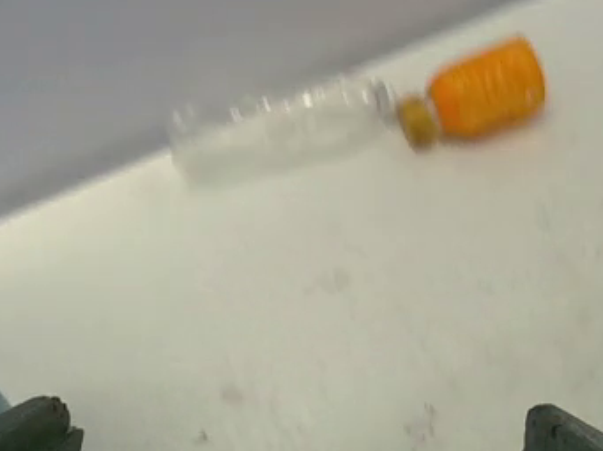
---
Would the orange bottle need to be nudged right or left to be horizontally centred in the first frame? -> Left.
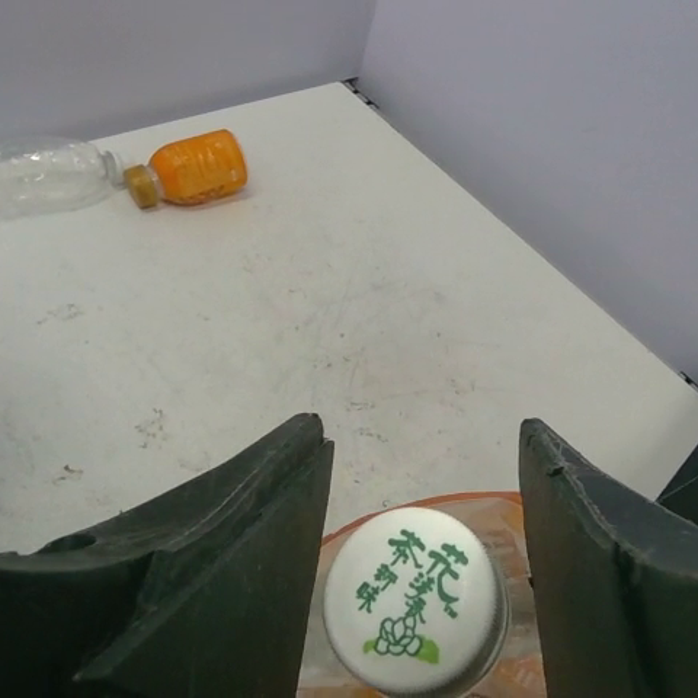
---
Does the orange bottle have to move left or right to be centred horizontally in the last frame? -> Right.
